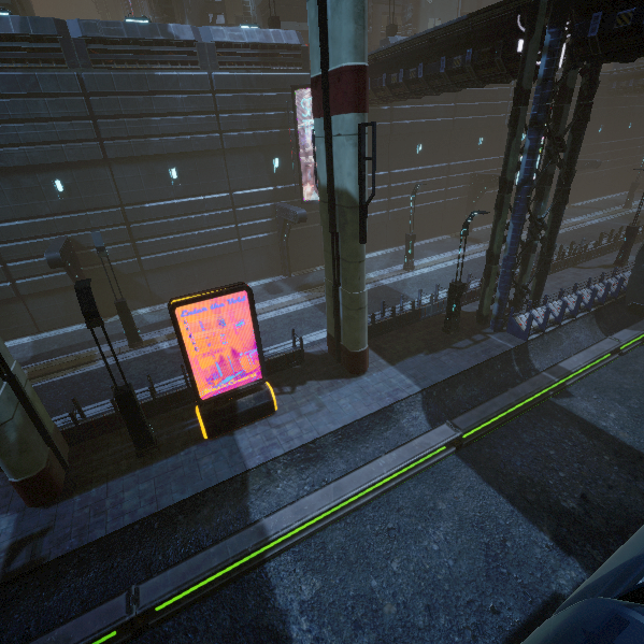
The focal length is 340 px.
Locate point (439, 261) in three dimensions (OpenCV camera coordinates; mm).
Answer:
(8419, -4347, 24929)

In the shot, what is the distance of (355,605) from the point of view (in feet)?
26.6

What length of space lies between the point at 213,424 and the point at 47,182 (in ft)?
50.0

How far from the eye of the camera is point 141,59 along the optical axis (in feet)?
54.7

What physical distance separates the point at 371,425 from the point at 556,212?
475 inches

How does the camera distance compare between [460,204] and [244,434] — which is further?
[460,204]

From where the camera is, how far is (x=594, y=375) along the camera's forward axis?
14.8m

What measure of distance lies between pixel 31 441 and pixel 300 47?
2286 centimetres

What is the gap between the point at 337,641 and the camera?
24.8 ft

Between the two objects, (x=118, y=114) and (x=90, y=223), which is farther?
(x=90, y=223)

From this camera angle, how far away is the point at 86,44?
15.6 m

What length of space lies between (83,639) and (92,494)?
3.51 metres

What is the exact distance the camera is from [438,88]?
16032mm

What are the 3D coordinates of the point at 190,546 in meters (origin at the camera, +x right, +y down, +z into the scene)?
(-3.55, 6.06, 9.27)

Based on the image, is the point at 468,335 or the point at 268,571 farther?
the point at 468,335

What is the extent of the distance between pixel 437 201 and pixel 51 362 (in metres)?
28.5

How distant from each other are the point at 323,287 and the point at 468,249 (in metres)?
12.8

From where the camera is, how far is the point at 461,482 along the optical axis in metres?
10.7

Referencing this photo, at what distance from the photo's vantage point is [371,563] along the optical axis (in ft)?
29.1

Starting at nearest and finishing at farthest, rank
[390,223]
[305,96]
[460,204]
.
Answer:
[305,96] → [390,223] → [460,204]

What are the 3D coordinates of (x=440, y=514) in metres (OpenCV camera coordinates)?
(3.35, 5.48, 9.90)

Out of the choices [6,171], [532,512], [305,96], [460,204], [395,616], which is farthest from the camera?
[460,204]

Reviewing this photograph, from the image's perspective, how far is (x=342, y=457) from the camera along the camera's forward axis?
37.3ft
